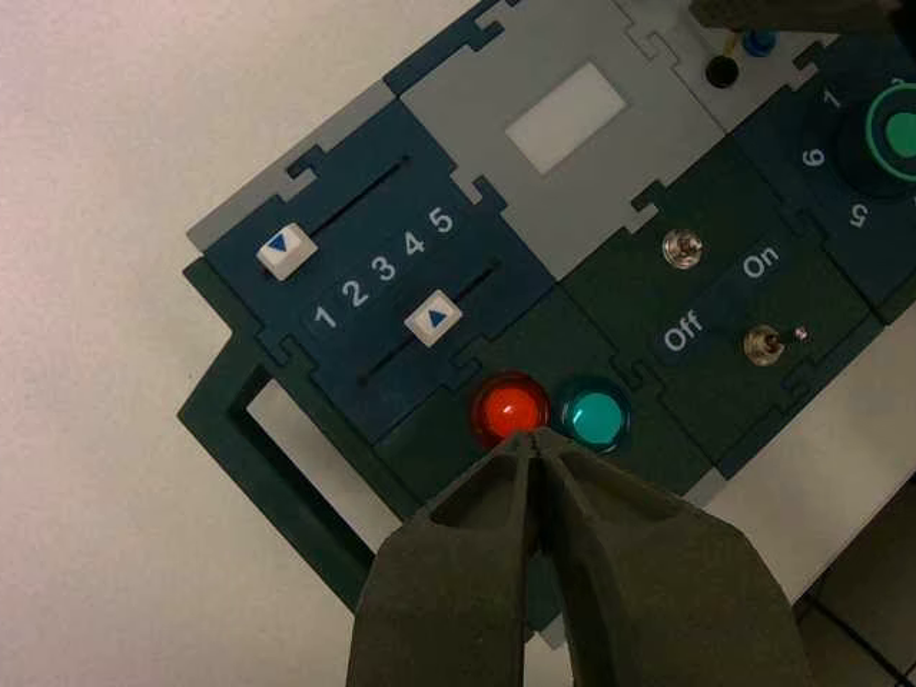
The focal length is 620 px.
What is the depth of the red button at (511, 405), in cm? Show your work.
Physical span: about 2.9 cm
Endpoints: (473, 421), (542, 393)
Span in pixels = sqrt((542 - 473)^2 + (421 - 393)^2) = 74 px
Distance from the camera = focal length * physical span / span in pixels = 620 * 2.9 / 74 = 24.3 cm
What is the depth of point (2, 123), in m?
0.311
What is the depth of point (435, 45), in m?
0.251
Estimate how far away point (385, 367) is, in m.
0.242
